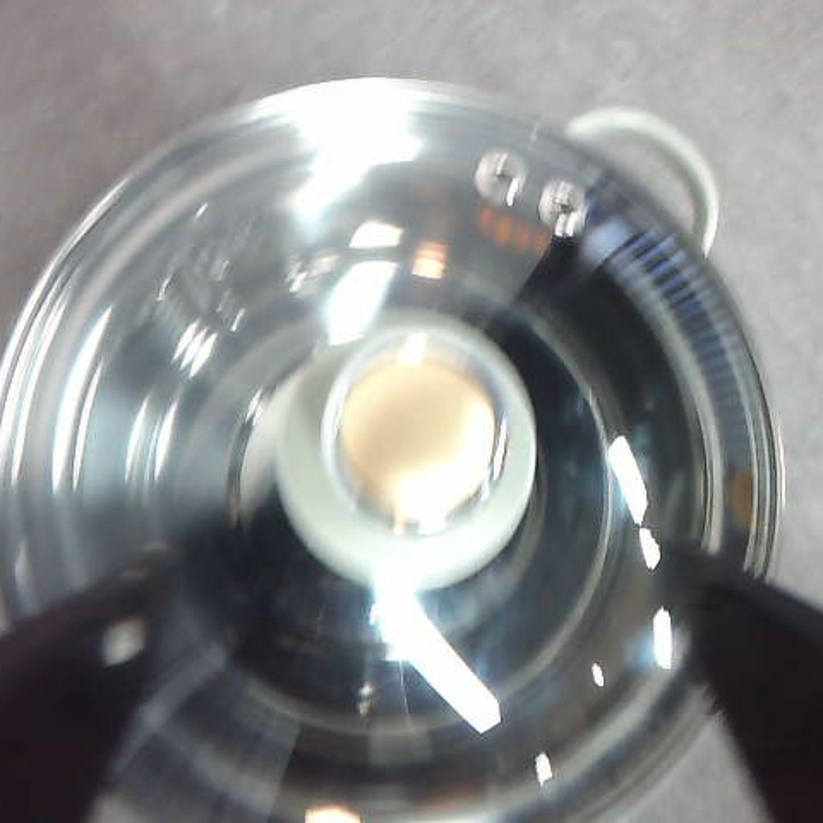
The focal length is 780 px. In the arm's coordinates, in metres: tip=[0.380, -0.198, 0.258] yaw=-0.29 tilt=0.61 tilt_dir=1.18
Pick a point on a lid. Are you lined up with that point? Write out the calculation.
Lid: at (175, 343)
Going straight down, the gripper lands at: (408, 584)
Error right in the image ≈ -0.083 m
Error up in the image ≈ 0.088 m
Image right, in the arm's axes = (cos(yaw), sin(yaw)) = (cos(-0.29), sin(-0.29)) = (0.958, -0.286)
Image up, in the arm's axes = (-sin(yaw), cos(yaw)) = (0.286, 0.958)
Move = error right × image right + error up × image up = -0.083 × (0.958, -0.286) + 0.088 × (0.286, 0.958) = (-0.054, 0.108) m
Goal = tip + move = (0.380, -0.198) + (-0.054, 0.108) = (0.326, -0.090) m
Distance to move = √((-0.054)² + 0.108²) = 0.121 m
Lined up (within 0.02 m)? 0.121 ≥ 0.02, so no
